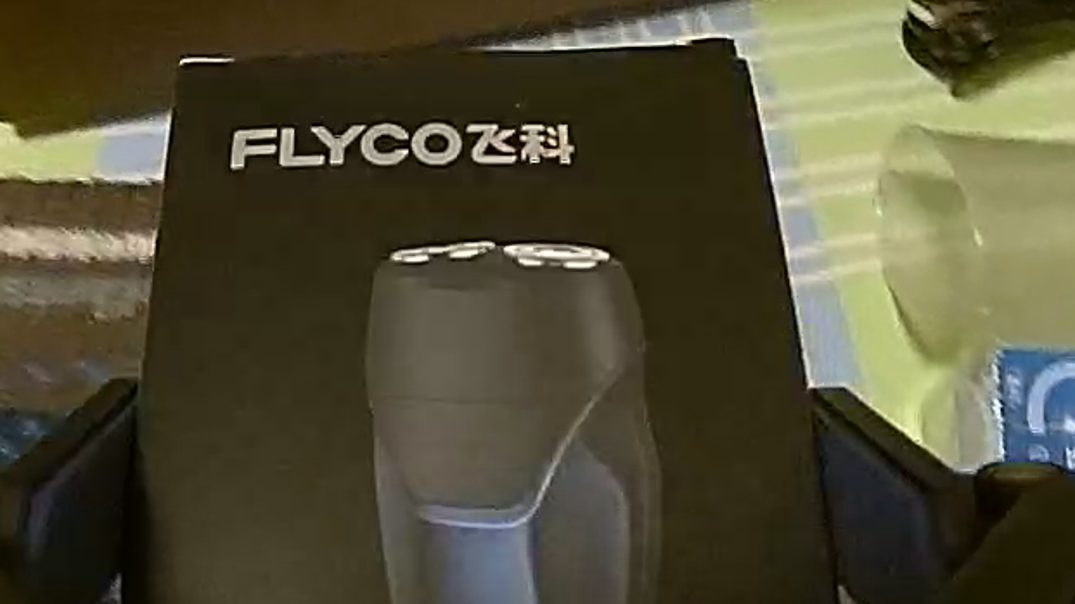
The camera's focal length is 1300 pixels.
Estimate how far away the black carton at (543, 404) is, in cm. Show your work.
Real size ≈ 6.5 cm
Endpoints: (140, 420), (806, 394)
Size in the image = √((806 − 140)² + (420 − 394)²) = 667 px
Distance = focal length × real size ÷ size in the image = 1300 × 6.5 ÷ 667 = 12.7 cm
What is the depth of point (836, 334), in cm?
24.3
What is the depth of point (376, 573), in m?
0.111
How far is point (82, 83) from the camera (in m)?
0.254
